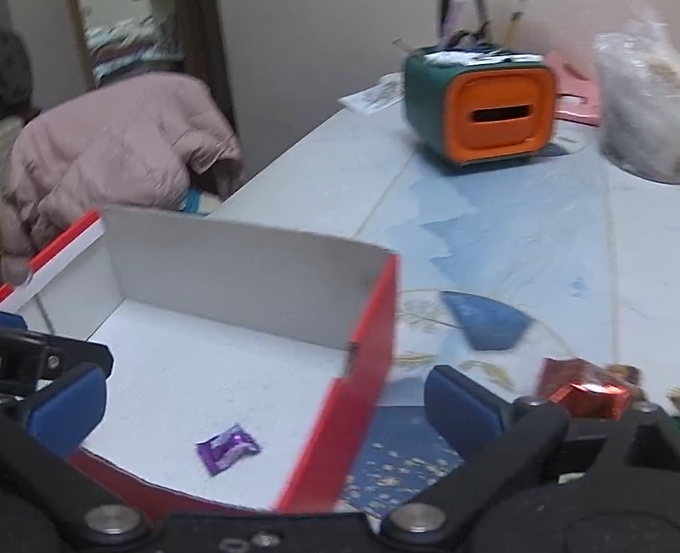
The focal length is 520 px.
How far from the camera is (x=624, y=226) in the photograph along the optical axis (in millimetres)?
560

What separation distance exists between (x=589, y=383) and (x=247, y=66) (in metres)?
1.22

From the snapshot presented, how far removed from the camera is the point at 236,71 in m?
1.30

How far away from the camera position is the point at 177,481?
329 mm

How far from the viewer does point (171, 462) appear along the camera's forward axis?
342 millimetres

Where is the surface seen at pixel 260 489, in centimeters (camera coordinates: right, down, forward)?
(-5.0, 14.4, 32.5)

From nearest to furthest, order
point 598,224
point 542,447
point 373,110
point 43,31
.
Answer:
point 542,447, point 598,224, point 373,110, point 43,31

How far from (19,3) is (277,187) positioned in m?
1.67

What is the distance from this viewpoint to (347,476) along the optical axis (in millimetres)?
330

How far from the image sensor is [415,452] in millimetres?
348

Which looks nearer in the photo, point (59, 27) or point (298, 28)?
point (298, 28)

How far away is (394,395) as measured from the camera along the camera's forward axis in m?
0.39

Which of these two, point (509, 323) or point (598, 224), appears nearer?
point (509, 323)

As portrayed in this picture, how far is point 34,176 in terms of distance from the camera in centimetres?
94.8

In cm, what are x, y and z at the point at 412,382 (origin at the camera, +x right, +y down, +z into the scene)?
(5.8, 8.3, 40.1)

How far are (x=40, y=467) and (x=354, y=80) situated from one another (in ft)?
4.04

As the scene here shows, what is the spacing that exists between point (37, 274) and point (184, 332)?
143 mm

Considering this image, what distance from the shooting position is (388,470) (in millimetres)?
337

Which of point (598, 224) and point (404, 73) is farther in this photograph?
point (404, 73)

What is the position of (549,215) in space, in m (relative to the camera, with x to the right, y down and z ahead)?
(0.256, -0.070, 0.587)

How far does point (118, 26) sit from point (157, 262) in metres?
3.98

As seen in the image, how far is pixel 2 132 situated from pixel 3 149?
0.204 feet

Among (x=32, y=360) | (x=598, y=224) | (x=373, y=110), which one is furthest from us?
(x=373, y=110)
